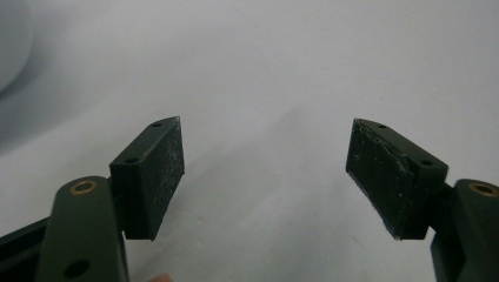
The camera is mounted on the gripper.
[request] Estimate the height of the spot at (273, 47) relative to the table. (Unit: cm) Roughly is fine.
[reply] It's 0 cm up.
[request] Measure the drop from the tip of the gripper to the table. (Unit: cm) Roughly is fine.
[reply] I'd estimate 3 cm.
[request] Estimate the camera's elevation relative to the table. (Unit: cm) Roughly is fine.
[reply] The camera is at 12 cm.
